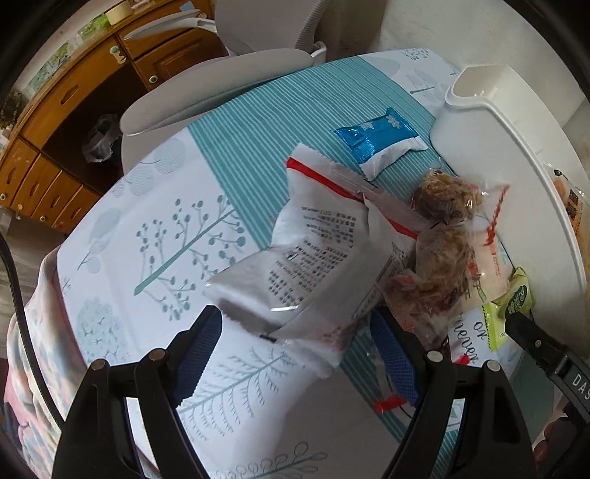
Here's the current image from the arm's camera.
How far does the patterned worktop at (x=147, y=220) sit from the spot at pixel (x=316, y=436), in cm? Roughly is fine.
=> Estimated: 22 centimeters.
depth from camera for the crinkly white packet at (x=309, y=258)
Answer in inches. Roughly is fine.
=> Looks like 4 inches.
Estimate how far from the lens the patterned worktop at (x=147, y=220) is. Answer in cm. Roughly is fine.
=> I'd say 16 centimeters.
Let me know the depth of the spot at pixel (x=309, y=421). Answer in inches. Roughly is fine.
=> Estimated at 5 inches.
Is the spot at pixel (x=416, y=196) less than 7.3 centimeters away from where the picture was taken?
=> no
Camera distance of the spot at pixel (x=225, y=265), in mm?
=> Looks like 152 millimeters.
